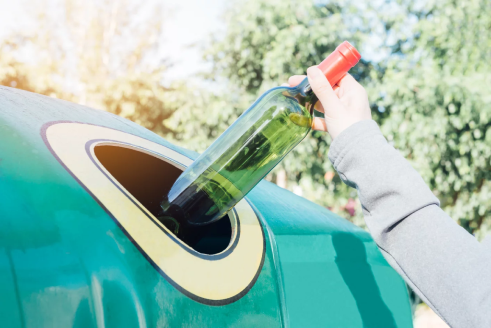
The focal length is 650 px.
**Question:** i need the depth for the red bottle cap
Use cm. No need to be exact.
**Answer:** 68

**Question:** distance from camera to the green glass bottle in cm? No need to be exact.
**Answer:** 74

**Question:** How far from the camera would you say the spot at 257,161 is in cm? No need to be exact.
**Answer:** 75

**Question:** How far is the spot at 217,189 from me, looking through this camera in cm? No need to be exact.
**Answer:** 73

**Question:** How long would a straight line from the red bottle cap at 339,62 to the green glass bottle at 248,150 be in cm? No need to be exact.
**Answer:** 14

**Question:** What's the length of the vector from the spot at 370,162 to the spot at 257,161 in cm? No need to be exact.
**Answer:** 17

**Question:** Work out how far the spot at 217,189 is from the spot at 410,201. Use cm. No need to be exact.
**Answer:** 22

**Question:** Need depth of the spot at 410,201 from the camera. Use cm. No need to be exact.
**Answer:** 60

